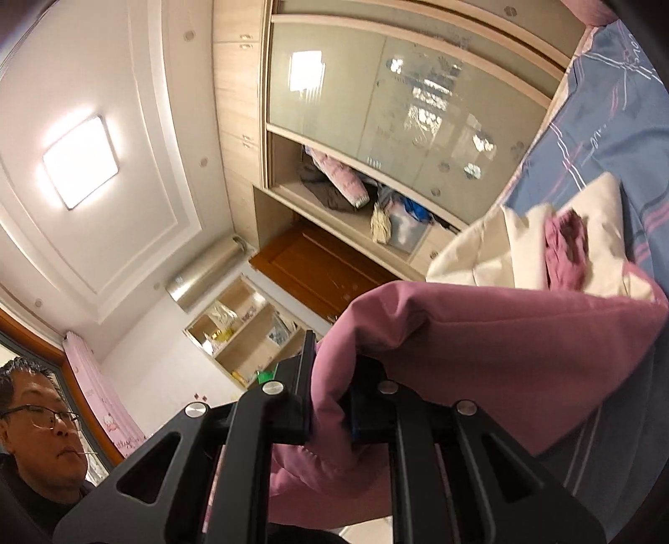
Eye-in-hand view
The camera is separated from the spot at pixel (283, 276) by 8 feet.
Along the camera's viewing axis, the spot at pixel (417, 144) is 3 feet out.
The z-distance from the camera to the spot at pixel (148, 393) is 6 feet.
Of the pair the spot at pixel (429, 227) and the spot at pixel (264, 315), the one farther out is the spot at pixel (264, 315).
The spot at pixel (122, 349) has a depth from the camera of 6 feet.
